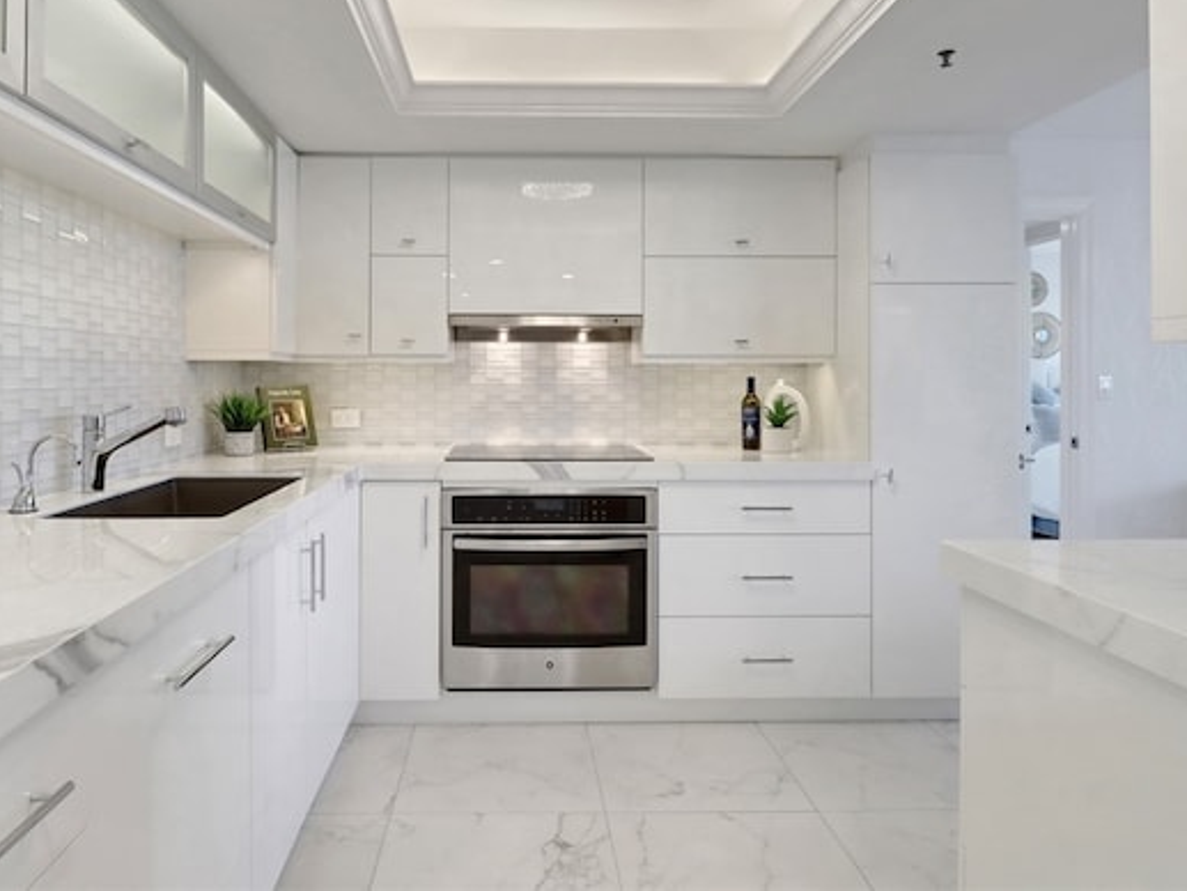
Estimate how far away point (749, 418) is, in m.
2.973
